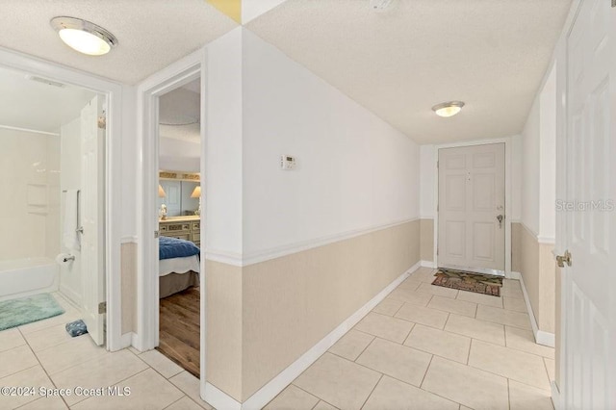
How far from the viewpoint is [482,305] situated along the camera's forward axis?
3.23 meters

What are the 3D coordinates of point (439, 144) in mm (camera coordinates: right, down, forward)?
(2327, -1065, 4910)

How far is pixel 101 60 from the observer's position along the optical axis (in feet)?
6.23

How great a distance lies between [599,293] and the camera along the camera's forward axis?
103cm

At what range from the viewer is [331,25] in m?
1.54

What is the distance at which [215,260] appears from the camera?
1.72 m

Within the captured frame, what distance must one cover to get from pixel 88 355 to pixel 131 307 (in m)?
0.44

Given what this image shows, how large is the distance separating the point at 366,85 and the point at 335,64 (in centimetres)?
47

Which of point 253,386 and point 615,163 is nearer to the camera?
point 615,163

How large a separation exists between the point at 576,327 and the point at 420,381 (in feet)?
3.25

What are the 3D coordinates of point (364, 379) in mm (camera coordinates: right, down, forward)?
(389, 1208, 1917)

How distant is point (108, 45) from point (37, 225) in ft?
13.5

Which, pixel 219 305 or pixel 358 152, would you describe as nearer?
pixel 219 305

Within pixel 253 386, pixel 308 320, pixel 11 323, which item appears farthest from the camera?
pixel 11 323

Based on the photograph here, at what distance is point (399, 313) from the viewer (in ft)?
9.89

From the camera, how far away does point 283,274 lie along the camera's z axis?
6.08 feet

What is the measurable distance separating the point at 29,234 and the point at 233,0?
16.0ft

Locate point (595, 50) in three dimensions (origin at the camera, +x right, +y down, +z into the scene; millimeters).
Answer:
(1115, -600, 1076)

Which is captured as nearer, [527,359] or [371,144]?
[527,359]

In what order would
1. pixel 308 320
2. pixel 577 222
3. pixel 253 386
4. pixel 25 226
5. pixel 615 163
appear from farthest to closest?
pixel 25 226 > pixel 308 320 > pixel 253 386 > pixel 577 222 > pixel 615 163

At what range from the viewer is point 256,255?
165 centimetres

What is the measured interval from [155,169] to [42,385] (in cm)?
166

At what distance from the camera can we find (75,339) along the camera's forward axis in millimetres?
2469
